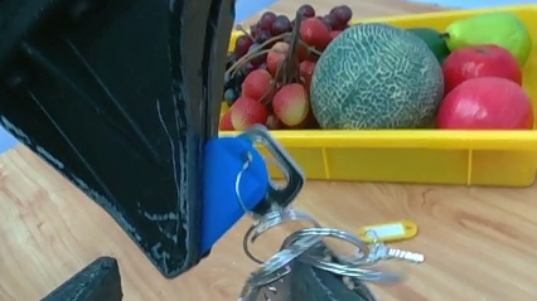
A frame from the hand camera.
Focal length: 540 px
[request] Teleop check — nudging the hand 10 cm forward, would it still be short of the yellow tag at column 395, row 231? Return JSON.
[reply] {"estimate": true}
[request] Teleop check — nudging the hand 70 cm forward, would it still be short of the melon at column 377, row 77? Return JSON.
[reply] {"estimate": false}
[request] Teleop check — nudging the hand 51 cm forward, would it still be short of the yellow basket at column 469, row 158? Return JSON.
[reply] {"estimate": false}
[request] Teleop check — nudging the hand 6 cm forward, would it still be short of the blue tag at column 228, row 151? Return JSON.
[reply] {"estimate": false}
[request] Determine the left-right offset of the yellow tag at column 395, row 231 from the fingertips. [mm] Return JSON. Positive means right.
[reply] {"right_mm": 160}
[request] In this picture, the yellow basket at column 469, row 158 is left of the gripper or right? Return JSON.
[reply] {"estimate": "right"}
